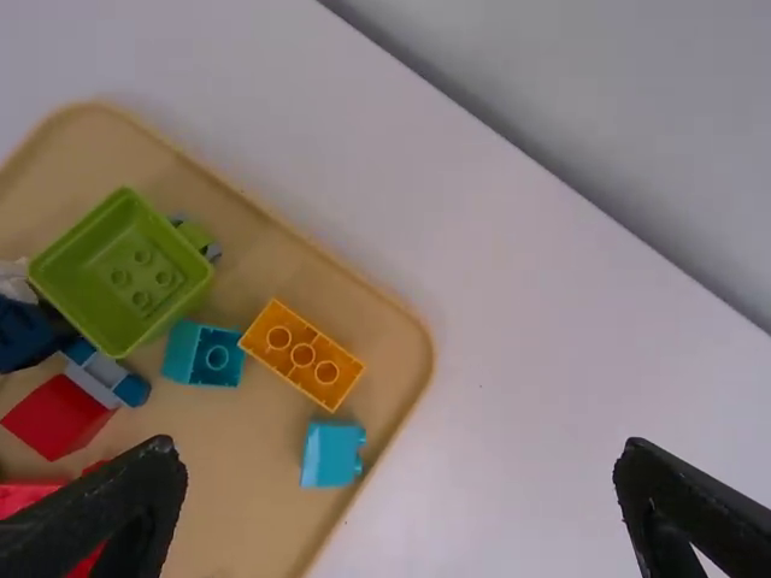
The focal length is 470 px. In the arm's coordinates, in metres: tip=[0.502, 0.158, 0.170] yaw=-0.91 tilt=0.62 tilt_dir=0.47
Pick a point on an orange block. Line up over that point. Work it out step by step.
Orange block: at (302, 355)
Where the gripper would land: (355, 400)
Gap right in the picture ≈ -0.030 m
Gap up in the picture ≈ 0.026 m
Picture right, in the arm's axes = (cos(yaw), sin(yaw)) = (cos(-0.91), sin(-0.91)) = (0.614, -0.790)
Picture up, in the arm's axes = (-sin(yaw), cos(yaw)) = (0.790, 0.614)
Move = gap right × picture right + gap up × picture up = -0.030 × (0.614, -0.790) + 0.026 × (0.790, 0.614) = (0.002, 0.040) m
Target = tip + move = (0.502, 0.158) + (0.002, 0.040) = (0.504, 0.198) m
Length of the move = √(0.002² + 0.040²) = 0.040 m
Lined up before moving (within 0.02 m)? 0.040 ≥ 0.02, so no
